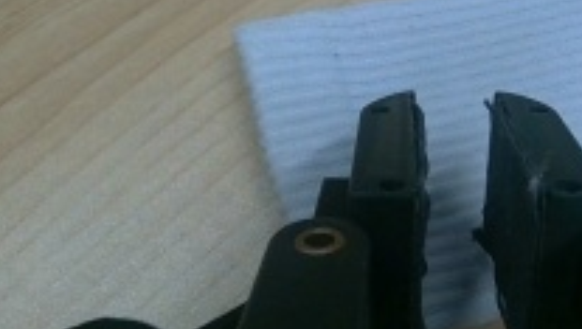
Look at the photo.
What's the depth to point (125,240) (mm)?
126

What's the as-the-crow-flies distance from point (274,125) to point (305,21) (mm)?
26

Please report the distance between the lens and point (375,66). Report lengths in mm.
130

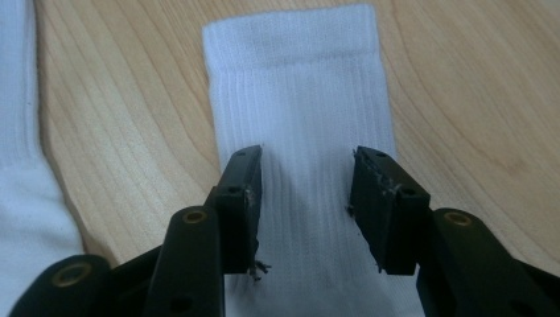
What's the depth to point (374,283) (mm)?
107

What's the as-the-crow-flies distance from point (325,235) to point (291,77) (mm)?
64

Please report the distance between the lens and point (514,103). Report lengths in mm.
119

